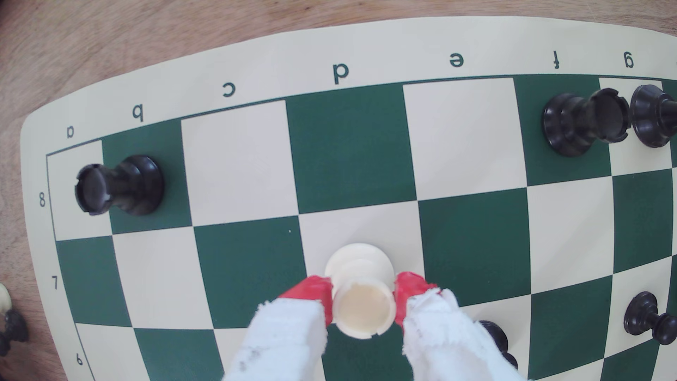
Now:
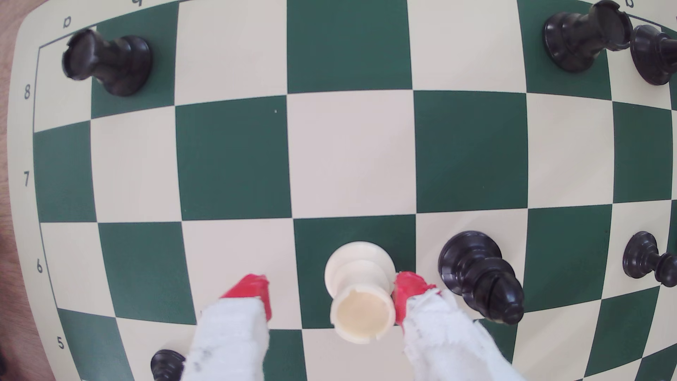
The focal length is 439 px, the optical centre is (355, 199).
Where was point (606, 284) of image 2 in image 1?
[608, 344]
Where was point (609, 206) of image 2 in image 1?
[610, 277]
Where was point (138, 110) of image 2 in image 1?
[157, 229]
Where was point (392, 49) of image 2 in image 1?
[395, 161]
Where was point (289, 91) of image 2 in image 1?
[300, 211]
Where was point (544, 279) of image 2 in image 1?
[549, 351]
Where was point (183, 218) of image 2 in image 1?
[214, 326]
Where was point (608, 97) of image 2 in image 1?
[608, 173]
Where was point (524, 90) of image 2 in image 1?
[524, 184]
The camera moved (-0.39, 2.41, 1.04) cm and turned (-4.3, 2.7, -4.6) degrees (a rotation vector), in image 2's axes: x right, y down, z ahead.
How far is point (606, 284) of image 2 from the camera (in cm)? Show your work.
Match in image 1: (608, 344)
Lens distortion: too large to triangulate
Depth ≈ 13.7 cm
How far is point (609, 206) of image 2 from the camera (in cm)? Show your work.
Match in image 1: (610, 277)
Lens distortion: too large to triangulate
Depth ≈ 13.3 cm
